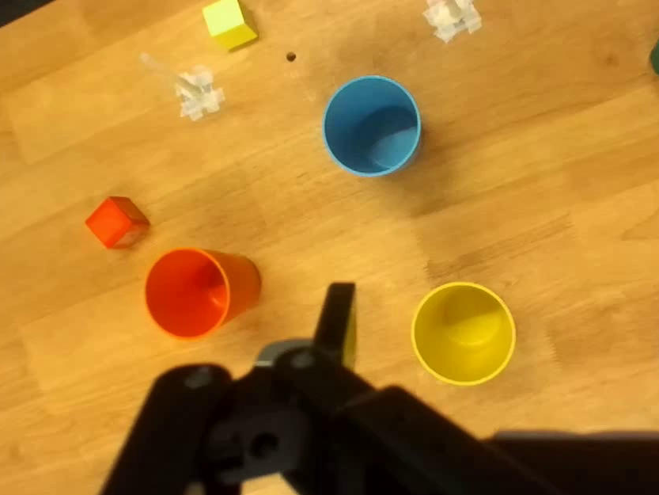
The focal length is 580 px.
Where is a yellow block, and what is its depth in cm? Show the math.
Location: (230, 23)
Endpoints: (208, 33), (247, 15)
Size in the image = √((247 - 208)² + (33 - 15)²) = 43 px
Actual size ≈ 4.0 cm
Distance from the camera = focal length · actual size / size in the image = 580 · 4.0 / 43 = 54.0 cm
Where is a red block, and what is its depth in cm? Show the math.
Location: (117, 222)
Endpoints: (100, 204), (135, 243)
Size in the image = √((135 - 100)² + (243 - 204)²) = 52 px
Actual size ≈ 4.8 cm
Distance from the camera = focal length · actual size / size in the image = 580 · 4.8 / 52 = 53.5 cm
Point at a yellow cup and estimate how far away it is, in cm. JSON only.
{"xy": [463, 334], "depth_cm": 51.7}
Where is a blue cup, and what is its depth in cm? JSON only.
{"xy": [371, 127], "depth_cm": 52.4}
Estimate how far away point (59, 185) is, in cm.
58.9
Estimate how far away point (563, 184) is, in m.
0.499
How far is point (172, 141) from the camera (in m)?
0.565
